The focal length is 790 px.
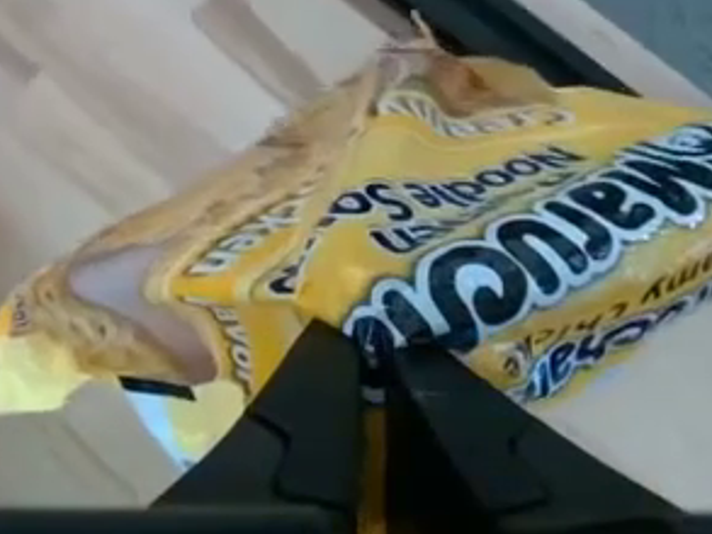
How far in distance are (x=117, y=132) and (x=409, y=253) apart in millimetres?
189

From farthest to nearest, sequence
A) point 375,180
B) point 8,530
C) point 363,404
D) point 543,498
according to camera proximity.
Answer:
point 375,180, point 363,404, point 543,498, point 8,530

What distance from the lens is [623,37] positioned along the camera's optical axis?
26.1 centimetres

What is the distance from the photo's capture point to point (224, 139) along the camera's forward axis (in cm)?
26.1

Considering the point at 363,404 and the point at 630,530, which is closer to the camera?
the point at 630,530

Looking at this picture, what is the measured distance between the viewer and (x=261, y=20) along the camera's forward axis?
0.878ft

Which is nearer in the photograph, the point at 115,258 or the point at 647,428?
the point at 115,258

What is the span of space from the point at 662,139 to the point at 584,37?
0.14 metres

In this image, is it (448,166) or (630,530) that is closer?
(630,530)

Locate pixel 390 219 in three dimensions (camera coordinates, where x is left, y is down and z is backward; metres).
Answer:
(-0.004, -0.006, -0.106)

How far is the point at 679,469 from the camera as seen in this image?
250 mm

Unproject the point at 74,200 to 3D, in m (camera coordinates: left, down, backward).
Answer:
(0.095, -0.022, -0.256)

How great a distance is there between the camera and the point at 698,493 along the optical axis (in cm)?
24.9

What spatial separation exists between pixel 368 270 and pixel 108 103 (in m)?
0.20

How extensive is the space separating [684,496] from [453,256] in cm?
18.7

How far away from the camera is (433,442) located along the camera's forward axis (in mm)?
72

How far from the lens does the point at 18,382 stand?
12.8cm

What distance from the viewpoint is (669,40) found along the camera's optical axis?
1.22 metres

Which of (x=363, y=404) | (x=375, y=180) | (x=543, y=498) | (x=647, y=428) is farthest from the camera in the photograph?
(x=647, y=428)

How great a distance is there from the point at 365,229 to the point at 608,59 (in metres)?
0.18

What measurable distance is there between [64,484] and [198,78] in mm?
139

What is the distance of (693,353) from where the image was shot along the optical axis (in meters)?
0.26

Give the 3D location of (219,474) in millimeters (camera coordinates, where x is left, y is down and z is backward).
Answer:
(11, 17, -63)
